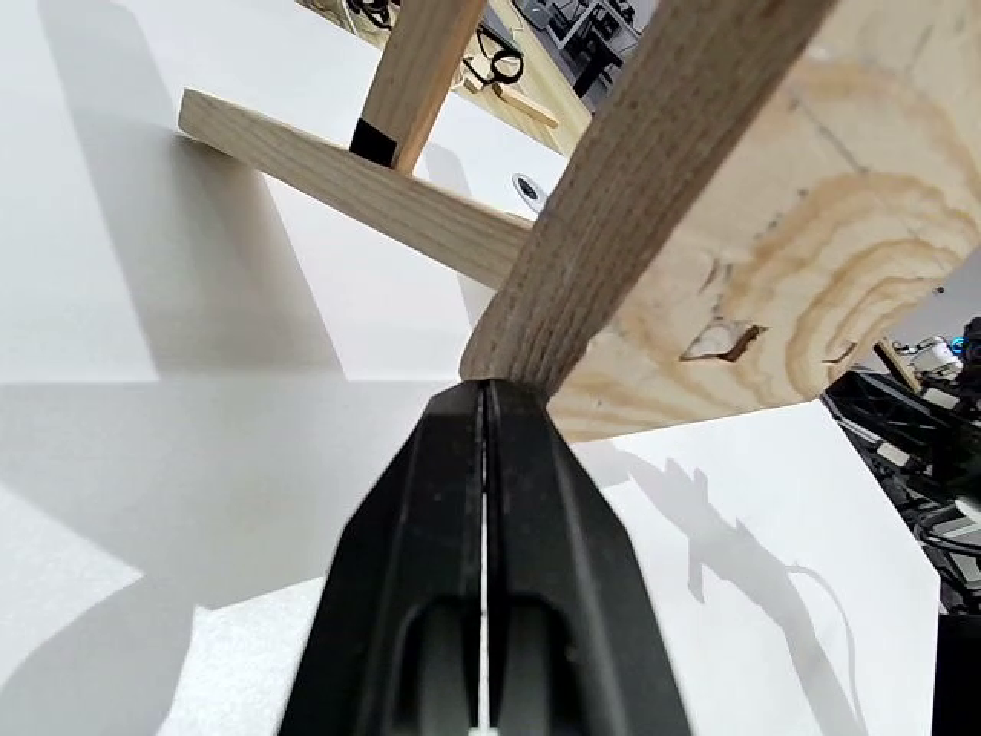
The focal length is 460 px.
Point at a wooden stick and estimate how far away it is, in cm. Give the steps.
Location: (434, 29)
Edges: (382, 59), (448, 88)
Span in the image = sqrt((448 - 382)**2 + (88 - 59)**2) = 72 px
Physical span ~ 2.5 cm
Depth = focal length * physical span / span in the image = 460 * 2.5 / 72 = 16.0 cm
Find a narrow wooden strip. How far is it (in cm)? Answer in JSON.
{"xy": [710, 60], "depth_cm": 7.1}
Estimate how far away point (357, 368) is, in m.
0.214
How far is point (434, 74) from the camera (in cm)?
15.1
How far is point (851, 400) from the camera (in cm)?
26.8
